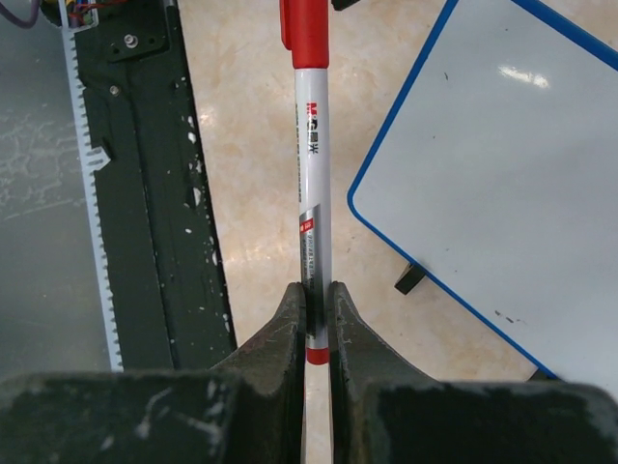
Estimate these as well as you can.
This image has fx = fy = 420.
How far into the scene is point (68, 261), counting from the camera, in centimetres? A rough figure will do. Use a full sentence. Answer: Point (68, 261) appears at a camera distance of 45 centimetres.
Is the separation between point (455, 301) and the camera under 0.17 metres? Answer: no
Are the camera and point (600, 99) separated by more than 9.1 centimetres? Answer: yes
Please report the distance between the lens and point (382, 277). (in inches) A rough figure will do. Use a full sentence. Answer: Point (382, 277) appears at a camera distance of 15 inches.
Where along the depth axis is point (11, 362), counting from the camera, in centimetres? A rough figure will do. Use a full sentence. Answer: The camera sees point (11, 362) at a depth of 45 centimetres.
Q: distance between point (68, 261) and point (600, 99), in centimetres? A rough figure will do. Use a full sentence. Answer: The distance separating point (68, 261) and point (600, 99) is roughly 48 centimetres.
